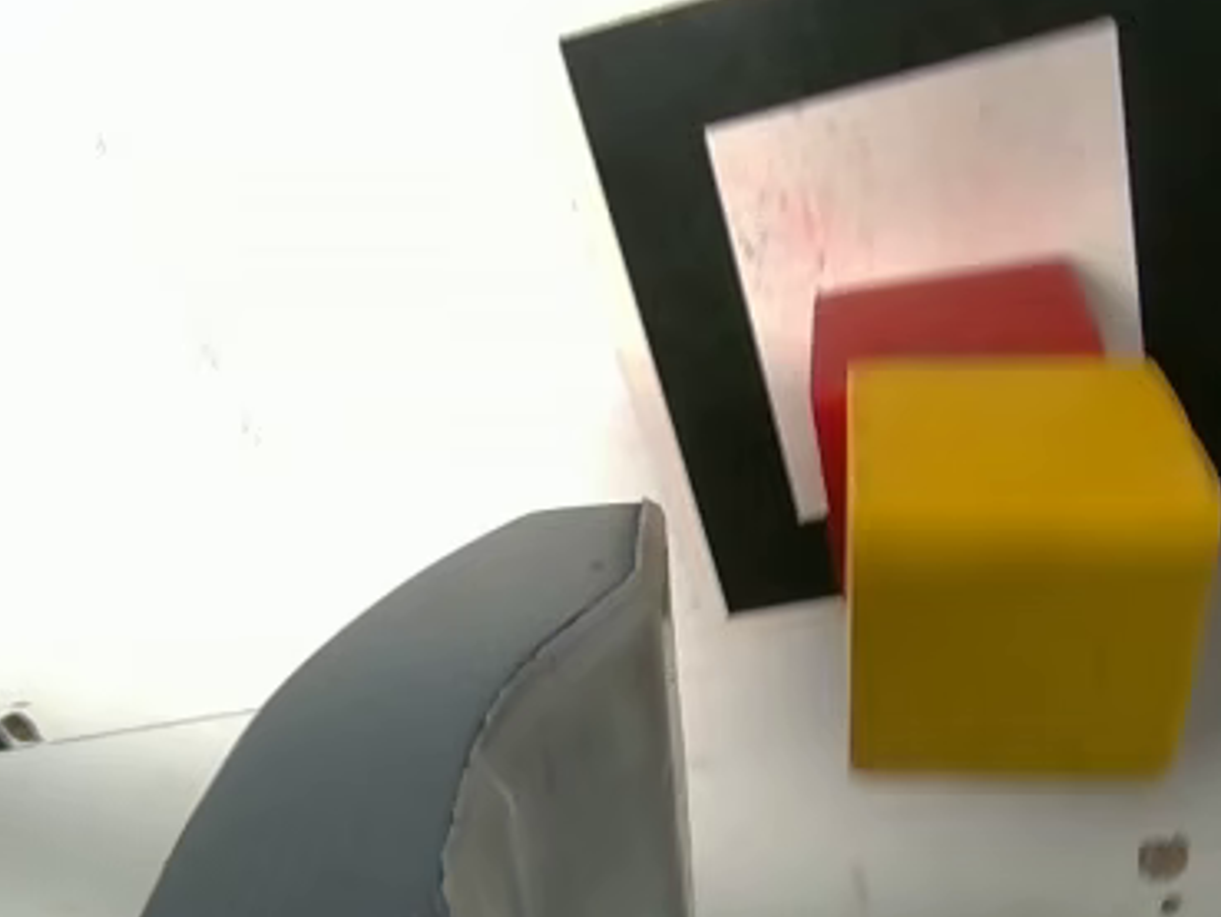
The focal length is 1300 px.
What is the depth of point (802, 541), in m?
0.238
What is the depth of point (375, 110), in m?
0.203
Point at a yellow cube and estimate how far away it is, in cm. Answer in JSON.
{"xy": [1034, 544], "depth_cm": 14.3}
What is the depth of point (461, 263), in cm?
21.5
